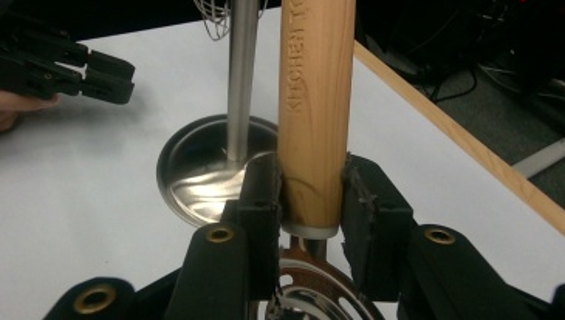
Need the closer of the wooden-handled utensil at pixel 316,99 and point 451,220 to the camera.
(A) the wooden-handled utensil at pixel 316,99
(B) point 451,220
(A)
What's the z-distance of point 564,228 from the camera?
(A) 114.0 centimetres
(B) 64.6 centimetres
(C) 36.6 centimetres
(D) 20.8 centimetres
(C)
Please tell me the depth of point 27,65 as seen from the camera.
(A) 25.1 centimetres
(B) 40.4 centimetres
(A)
Could you estimate how far point 356,47 is from the camera?
(A) 54.2 centimetres
(B) 29.6 centimetres
(C) 8.8 centimetres
(D) 16.2 centimetres
(A)
Check if point 404,17 is closer to camera than point 553,285.
(A) Yes
(B) No
(B)
Depth of point 311,271 from the viewer?
(A) 9.1 centimetres
(B) 5.2 centimetres
(C) 1.7 centimetres
(D) 2.9 centimetres
(A)
